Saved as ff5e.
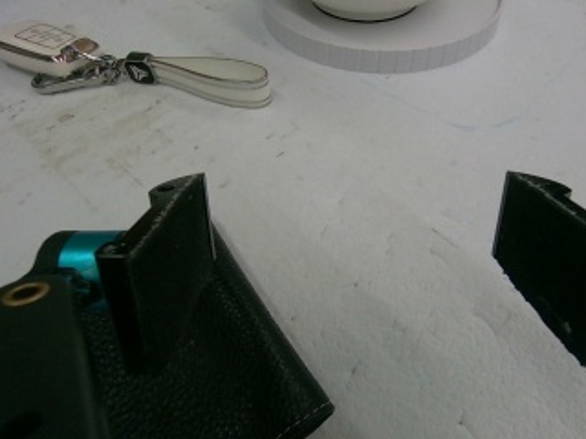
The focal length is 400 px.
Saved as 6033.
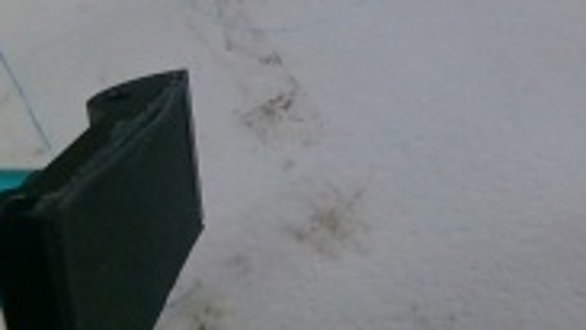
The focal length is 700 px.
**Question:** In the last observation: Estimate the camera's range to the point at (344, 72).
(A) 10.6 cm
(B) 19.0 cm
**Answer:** B

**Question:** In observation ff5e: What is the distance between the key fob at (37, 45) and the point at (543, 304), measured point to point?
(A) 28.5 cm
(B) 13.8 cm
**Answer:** A

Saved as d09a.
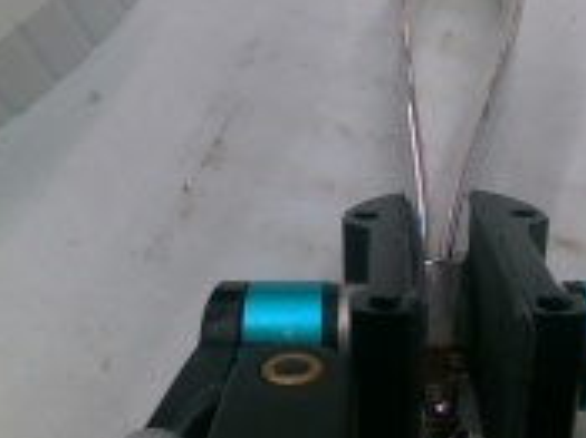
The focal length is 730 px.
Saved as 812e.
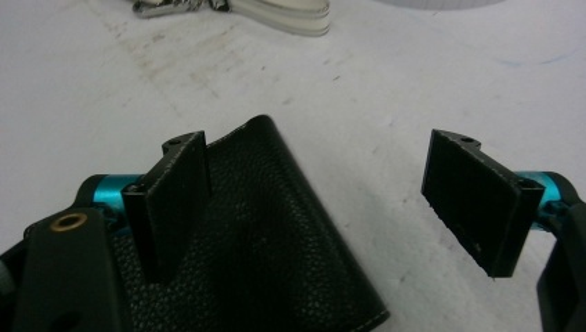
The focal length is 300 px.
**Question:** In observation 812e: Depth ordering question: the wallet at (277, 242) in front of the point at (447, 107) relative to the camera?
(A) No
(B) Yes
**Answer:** B

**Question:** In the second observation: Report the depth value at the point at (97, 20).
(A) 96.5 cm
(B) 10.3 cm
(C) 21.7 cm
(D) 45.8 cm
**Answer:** C

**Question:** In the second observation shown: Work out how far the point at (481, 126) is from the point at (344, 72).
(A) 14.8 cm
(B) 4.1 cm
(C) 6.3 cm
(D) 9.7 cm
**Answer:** B

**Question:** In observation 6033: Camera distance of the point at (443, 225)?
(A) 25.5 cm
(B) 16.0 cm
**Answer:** B

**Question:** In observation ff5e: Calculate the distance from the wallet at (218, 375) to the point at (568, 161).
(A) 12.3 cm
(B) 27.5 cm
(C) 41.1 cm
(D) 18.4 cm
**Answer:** D

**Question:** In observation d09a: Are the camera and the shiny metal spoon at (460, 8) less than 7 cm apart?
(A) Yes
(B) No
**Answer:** B

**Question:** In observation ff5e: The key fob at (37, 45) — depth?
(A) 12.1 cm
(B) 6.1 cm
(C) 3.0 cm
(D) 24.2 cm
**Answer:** D

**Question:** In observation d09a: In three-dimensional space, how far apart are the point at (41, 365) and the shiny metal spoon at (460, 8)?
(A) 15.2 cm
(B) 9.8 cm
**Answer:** B

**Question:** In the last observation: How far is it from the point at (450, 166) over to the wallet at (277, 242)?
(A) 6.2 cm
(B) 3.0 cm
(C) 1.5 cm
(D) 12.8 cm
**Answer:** A

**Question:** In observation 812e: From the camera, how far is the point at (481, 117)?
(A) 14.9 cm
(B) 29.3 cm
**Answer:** A

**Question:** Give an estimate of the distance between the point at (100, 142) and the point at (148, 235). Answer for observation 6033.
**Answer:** 1.4 cm

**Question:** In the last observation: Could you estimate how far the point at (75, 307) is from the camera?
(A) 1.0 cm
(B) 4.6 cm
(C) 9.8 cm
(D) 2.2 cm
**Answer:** B

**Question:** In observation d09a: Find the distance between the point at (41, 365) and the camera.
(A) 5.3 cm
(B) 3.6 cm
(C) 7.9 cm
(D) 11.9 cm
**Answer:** D

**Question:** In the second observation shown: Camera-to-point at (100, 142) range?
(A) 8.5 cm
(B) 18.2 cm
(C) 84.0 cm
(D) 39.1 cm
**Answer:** A

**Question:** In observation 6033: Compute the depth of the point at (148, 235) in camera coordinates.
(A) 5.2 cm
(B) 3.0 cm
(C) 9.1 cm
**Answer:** C

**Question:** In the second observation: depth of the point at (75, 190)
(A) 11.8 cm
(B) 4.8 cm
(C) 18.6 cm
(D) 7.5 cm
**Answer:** D

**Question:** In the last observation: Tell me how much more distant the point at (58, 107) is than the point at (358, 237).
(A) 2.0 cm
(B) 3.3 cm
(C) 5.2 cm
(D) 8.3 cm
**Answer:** C

